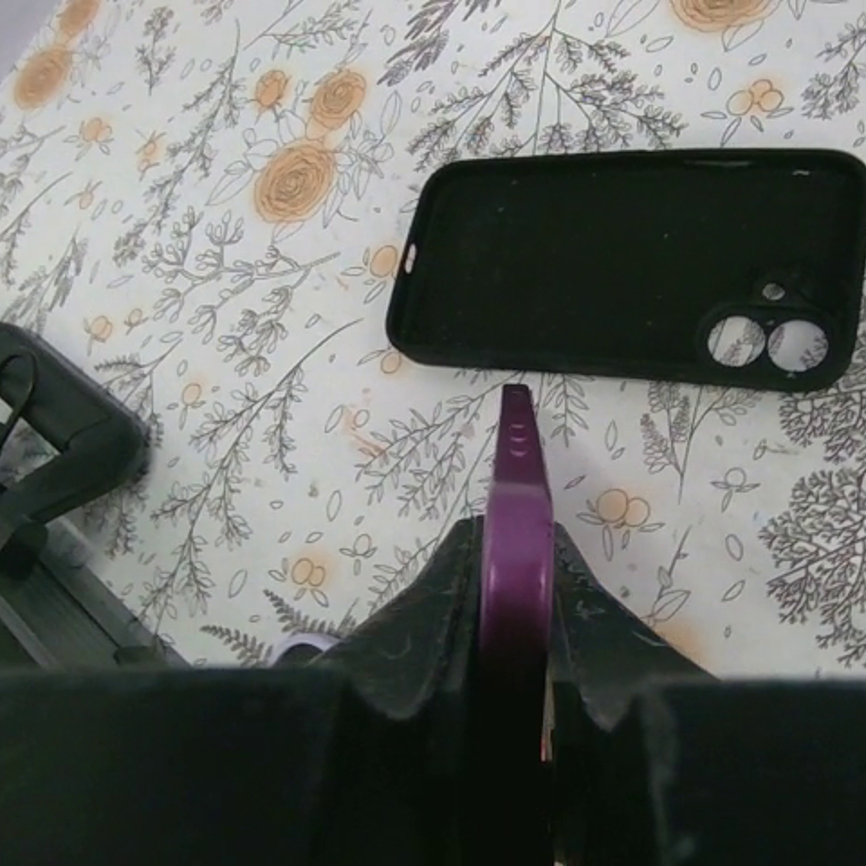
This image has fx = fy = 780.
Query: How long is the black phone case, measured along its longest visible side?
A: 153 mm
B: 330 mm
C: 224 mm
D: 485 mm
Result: A
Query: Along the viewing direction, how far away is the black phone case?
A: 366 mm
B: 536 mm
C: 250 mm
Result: C
